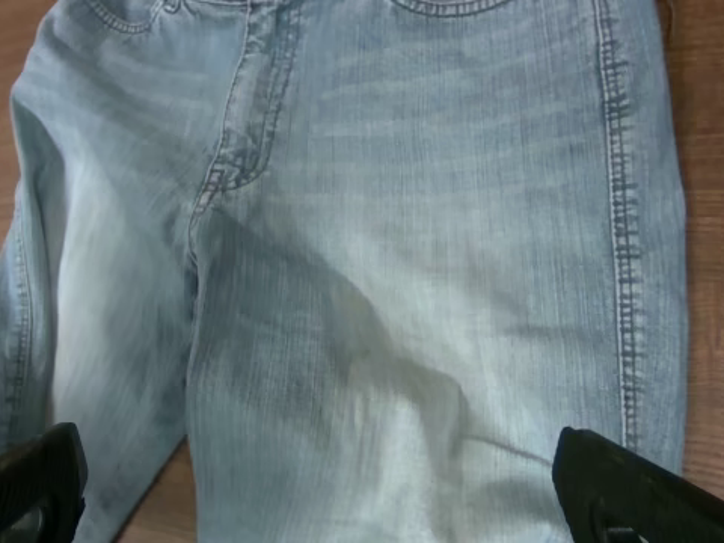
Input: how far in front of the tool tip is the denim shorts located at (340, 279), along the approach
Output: about 0.184 m
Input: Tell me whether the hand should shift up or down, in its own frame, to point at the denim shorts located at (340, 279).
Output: down
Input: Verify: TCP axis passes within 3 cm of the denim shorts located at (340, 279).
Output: no
